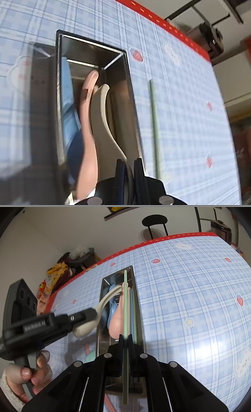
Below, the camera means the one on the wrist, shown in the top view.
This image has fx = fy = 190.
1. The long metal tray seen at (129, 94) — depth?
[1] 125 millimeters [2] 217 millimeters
[2] 217 millimeters
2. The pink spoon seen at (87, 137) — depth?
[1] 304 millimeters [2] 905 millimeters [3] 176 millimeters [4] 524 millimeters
[3] 176 millimeters
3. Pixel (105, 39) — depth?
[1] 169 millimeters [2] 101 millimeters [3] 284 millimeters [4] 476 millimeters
[3] 284 millimeters
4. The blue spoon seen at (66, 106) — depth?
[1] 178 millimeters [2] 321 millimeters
[1] 178 millimeters
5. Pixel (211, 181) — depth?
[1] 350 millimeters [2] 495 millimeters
[1] 350 millimeters
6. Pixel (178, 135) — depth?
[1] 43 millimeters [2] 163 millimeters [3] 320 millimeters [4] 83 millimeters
[3] 320 millimeters
